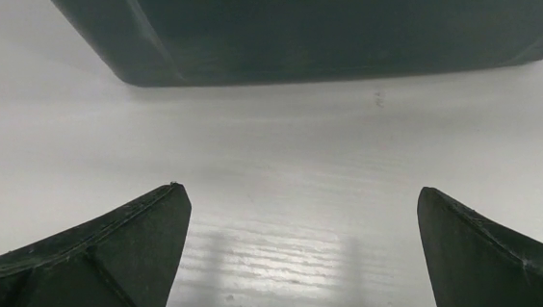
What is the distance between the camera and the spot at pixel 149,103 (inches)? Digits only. 9
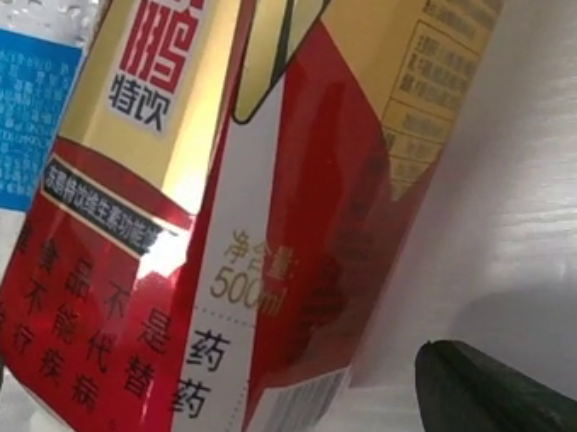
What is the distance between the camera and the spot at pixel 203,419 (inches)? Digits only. 5
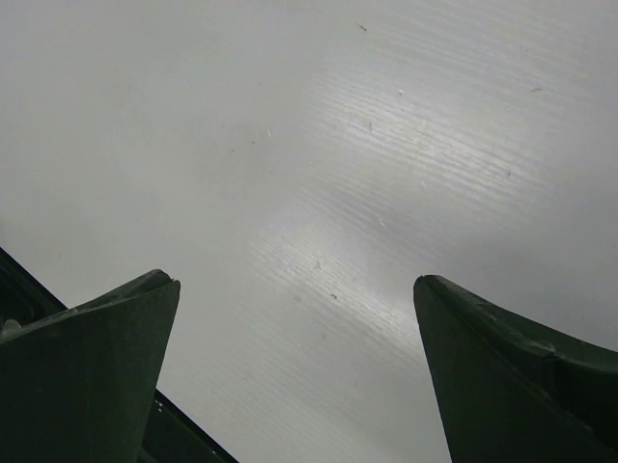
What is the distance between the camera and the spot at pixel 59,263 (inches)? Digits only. 14
